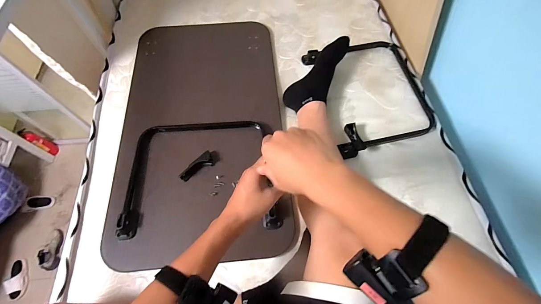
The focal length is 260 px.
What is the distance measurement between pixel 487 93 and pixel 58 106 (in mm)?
2647

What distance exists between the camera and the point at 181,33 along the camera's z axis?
80.0 cm

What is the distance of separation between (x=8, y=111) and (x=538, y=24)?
3006mm

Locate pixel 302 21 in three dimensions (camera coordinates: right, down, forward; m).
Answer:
(0.101, -0.414, 0.816)

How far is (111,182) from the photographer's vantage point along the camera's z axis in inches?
22.91

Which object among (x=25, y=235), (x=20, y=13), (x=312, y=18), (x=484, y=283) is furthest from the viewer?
(x=25, y=235)

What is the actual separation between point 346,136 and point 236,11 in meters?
0.586

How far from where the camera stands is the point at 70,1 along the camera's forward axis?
69.5cm

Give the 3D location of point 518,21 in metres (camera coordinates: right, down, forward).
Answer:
(0.481, -0.253, 0.498)

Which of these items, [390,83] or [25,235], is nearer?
[390,83]

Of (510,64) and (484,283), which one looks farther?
(510,64)

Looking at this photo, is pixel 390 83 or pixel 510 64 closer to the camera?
pixel 510 64

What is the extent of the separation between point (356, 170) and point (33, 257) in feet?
8.259

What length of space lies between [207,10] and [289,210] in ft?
2.408

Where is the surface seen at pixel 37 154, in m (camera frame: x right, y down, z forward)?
(-1.976, 0.025, 2.179)

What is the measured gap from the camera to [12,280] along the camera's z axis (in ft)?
6.040

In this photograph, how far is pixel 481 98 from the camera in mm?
578

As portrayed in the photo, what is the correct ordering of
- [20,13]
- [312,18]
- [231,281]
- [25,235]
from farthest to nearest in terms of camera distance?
[25,235] > [312,18] > [20,13] > [231,281]

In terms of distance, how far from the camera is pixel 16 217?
2029 mm

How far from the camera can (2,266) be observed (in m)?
1.901

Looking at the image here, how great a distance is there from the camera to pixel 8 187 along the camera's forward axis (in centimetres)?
179.7

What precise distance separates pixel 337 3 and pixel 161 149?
70.7 centimetres

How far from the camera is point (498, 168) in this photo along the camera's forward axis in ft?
1.800
